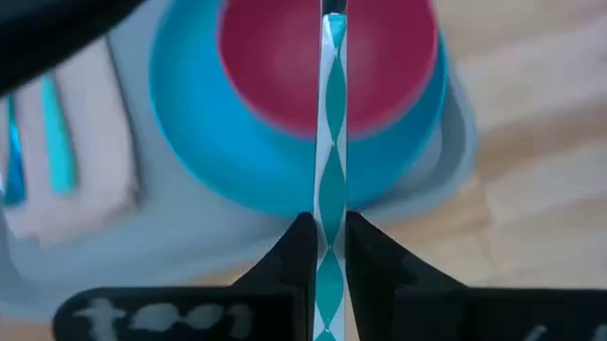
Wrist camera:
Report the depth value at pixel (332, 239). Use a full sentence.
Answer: Pixel (332, 239) sits 9.8 centimetres from the camera.
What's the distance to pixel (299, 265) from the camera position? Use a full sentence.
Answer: Pixel (299, 265) is at a depth of 6.8 centimetres.
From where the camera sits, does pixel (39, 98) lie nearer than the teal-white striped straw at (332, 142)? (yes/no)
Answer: No
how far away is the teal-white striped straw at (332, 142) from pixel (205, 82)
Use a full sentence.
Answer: Measured point to point, pixel (205, 82) and the teal-white striped straw at (332, 142) are 21.7 centimetres apart.
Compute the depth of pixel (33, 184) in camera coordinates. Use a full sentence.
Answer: The distance between the camera and pixel (33, 184) comes out to 28.6 centimetres.
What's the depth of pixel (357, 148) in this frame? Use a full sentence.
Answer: The distance between the camera and pixel (357, 148) comes out to 27.4 centimetres.
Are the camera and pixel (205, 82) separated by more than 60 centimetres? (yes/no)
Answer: No
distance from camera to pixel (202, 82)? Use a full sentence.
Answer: By my estimate, pixel (202, 82) is 28.1 centimetres from the camera.
